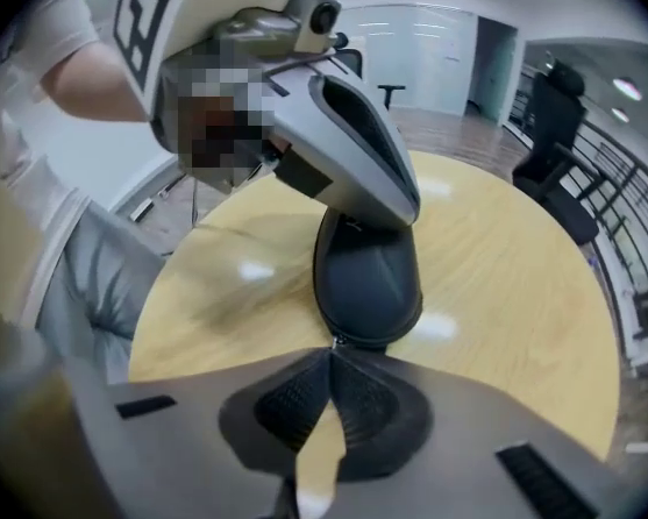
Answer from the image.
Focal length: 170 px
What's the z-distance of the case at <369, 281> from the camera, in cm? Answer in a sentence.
The estimated depth of the case at <369, 281> from the camera is 10.2 centimeters.

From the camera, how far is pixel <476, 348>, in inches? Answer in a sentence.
Relative to the camera, pixel <476, 348> sits at a depth of 3.9 inches.

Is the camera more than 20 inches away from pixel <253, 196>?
no

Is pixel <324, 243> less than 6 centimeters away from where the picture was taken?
no

